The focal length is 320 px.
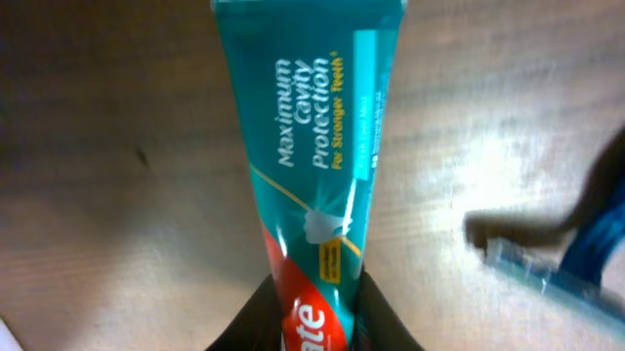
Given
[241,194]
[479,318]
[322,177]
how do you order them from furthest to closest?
[479,318] → [241,194] → [322,177]

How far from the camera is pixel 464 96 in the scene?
0.069 meters

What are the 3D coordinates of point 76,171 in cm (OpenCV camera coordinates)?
(-6.0, -0.1, 8.1)

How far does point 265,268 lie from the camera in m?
0.096

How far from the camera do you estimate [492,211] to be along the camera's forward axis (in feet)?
0.273

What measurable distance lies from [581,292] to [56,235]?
14.1 cm

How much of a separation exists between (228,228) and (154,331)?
5.8cm

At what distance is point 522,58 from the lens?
0.212 ft

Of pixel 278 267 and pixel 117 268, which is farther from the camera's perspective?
pixel 117 268

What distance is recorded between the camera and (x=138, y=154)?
0.078 m

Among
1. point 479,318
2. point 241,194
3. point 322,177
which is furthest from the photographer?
point 479,318

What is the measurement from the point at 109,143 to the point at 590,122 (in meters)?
0.112

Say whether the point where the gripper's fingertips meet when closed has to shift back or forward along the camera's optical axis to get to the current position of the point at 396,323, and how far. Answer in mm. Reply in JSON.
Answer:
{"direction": "back", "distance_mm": 30}

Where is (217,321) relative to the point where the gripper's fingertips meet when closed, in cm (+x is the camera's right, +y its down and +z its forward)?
(-3.2, 1.6, 1.3)

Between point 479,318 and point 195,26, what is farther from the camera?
point 479,318

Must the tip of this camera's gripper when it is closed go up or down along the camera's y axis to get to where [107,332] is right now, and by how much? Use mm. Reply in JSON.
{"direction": "down", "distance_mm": 23}

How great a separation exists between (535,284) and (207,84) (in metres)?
0.094

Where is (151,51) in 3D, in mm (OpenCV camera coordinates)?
(-33, -26, 66)

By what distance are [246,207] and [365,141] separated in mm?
40

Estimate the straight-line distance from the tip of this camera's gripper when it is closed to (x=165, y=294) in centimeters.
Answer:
4.8

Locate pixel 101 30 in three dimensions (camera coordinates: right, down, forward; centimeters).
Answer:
(-4.3, -3.0, 6.4)

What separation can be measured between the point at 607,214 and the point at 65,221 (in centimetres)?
14.4

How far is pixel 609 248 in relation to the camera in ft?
0.256

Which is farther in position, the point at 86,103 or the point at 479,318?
the point at 479,318

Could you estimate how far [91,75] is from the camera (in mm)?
69

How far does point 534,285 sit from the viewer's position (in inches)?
3.17

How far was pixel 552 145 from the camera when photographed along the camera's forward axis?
74 mm
